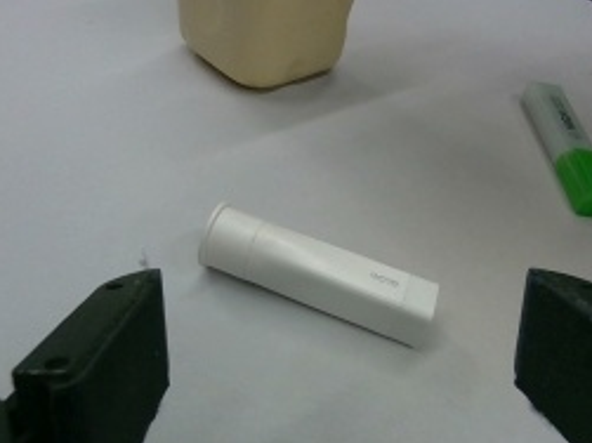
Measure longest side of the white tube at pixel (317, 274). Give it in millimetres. 88 mm
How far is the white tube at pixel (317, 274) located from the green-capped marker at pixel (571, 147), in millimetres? 188 mm
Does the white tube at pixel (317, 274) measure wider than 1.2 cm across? yep
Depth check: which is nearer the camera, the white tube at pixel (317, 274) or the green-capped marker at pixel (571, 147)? the white tube
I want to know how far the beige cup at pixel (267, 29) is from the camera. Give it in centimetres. 26.8 cm
